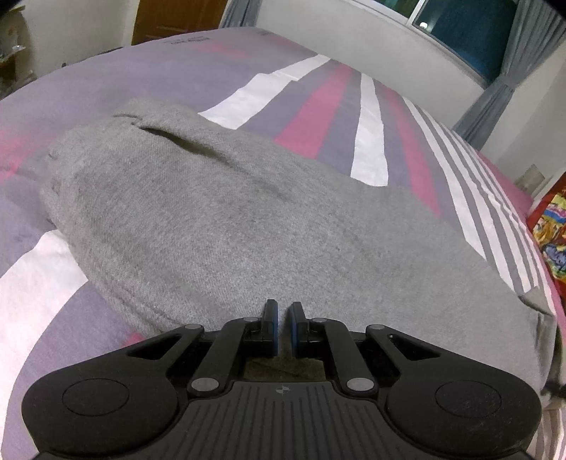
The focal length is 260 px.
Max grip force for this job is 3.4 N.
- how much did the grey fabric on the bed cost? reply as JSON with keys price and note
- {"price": null, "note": "can't tell the price from a photo"}
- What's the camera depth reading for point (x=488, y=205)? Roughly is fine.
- approximately 50 cm
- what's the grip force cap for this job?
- 3.4 N
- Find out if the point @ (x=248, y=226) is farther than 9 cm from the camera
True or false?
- true
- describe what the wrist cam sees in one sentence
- A grey piece of fabric lies spread out on a bed with a purple, pink and white striped cover, with a black gripper in the foreground and a window with grey curtains behind.
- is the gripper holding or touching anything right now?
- It doesn't look like it's gripping anything, but its fingertips are right over the grey fabric and I can't tell if they touch it.
